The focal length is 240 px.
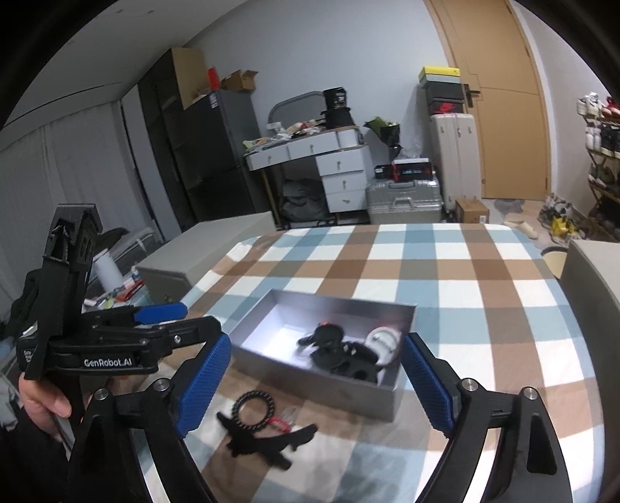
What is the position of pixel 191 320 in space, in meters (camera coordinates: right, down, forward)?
(-0.089, 0.036, 0.150)

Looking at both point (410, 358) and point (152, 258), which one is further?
point (152, 258)

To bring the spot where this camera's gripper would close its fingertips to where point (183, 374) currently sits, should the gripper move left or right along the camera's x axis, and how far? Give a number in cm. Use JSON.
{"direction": "left", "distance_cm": 5.4}

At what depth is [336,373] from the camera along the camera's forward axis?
213mm

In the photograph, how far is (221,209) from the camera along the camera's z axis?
2.20m

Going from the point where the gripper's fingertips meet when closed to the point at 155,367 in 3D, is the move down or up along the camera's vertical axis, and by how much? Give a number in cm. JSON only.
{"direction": "down", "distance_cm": 1.9}

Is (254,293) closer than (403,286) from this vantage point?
No

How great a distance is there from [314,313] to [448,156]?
1.49 metres

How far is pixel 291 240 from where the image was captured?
0.61 metres

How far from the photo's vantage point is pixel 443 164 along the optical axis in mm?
1281

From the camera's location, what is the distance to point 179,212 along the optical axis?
2.51 metres

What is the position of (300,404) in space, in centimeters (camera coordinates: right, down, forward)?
(-1.7, 13.9, 21.7)

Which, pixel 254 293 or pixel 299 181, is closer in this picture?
pixel 254 293

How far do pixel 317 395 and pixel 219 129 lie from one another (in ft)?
7.09

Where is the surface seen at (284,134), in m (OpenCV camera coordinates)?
(-0.254, -1.056, 1.649)

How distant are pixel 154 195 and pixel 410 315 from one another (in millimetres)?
3321

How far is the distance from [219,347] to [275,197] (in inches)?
87.24

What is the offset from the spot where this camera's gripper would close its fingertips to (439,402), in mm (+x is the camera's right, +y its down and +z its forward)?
(43, 12, -60)

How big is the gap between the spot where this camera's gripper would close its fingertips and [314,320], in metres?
0.17

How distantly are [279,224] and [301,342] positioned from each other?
6.598ft

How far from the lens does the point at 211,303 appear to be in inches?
16.93

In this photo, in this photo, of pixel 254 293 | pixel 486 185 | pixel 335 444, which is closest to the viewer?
pixel 335 444

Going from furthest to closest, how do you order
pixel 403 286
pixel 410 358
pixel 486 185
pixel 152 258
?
pixel 486 185 > pixel 152 258 > pixel 403 286 > pixel 410 358

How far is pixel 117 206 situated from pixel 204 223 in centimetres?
273.9

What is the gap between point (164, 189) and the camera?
7.807ft

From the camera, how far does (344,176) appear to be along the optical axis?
1639 mm

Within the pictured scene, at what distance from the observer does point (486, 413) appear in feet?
0.17
